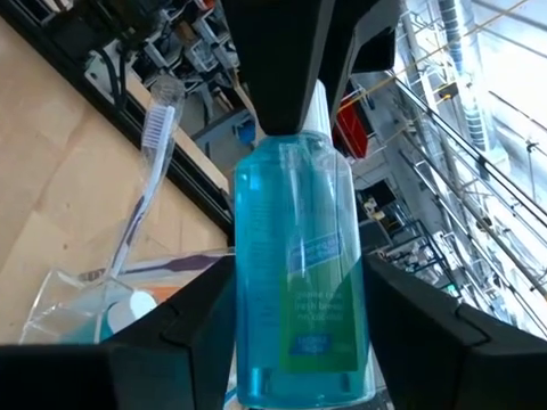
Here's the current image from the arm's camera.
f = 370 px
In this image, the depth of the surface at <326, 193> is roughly 0.10 m.
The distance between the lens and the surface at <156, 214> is 0.47 m.
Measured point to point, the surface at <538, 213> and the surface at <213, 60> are 3.95 m apart.
